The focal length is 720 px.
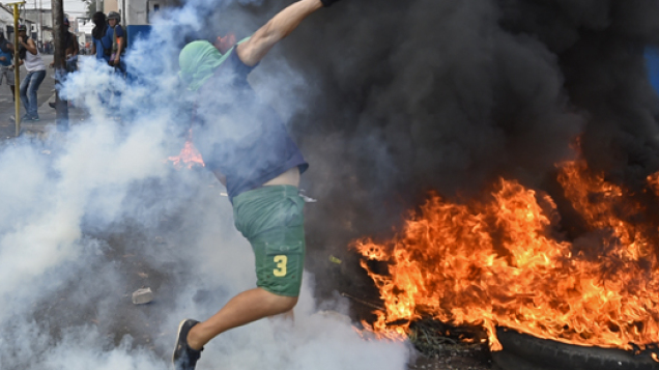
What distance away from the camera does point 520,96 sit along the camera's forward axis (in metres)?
4.21

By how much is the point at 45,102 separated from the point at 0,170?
1292 centimetres

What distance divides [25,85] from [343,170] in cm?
759

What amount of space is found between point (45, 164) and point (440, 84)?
266 centimetres

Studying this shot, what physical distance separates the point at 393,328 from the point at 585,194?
4.89 ft

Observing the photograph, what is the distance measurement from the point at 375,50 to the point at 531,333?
1934 millimetres

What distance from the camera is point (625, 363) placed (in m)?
3.41

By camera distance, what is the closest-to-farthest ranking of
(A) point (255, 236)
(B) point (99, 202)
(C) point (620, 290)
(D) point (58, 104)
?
1. (A) point (255, 236)
2. (C) point (620, 290)
3. (B) point (99, 202)
4. (D) point (58, 104)

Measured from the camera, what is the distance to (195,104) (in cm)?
340

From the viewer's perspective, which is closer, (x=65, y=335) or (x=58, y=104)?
(x=65, y=335)

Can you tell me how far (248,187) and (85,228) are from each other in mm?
3253

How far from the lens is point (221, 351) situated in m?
3.67

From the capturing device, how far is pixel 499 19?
14.3ft

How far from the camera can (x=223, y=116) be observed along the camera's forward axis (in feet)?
10.7

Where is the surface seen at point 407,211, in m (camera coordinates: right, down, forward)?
(0.49, 0.17, 4.58)

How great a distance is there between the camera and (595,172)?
4517mm

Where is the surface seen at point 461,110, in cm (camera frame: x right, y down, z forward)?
(77, -44, 418)

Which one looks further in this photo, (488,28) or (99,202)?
(99,202)

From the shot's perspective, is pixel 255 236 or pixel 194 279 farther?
pixel 194 279

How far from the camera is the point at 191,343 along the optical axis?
3294 millimetres

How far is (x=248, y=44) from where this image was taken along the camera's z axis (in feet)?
10.7

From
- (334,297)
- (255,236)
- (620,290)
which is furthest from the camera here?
(334,297)

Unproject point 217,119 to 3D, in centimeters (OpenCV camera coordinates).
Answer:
(-51, -30, 328)
